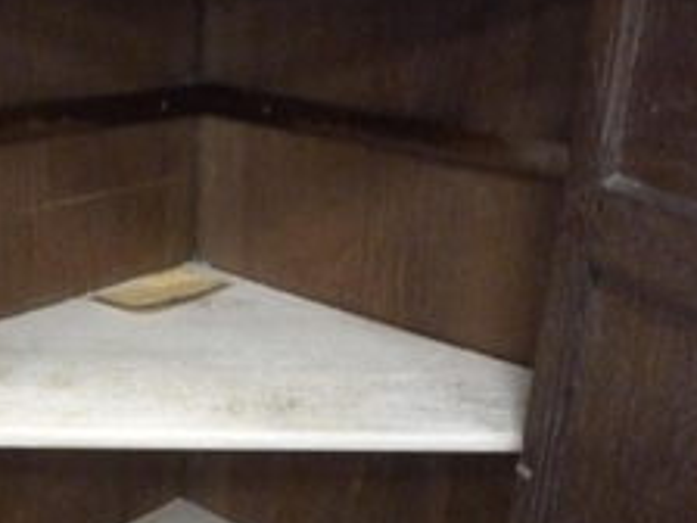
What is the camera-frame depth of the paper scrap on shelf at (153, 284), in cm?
149.8
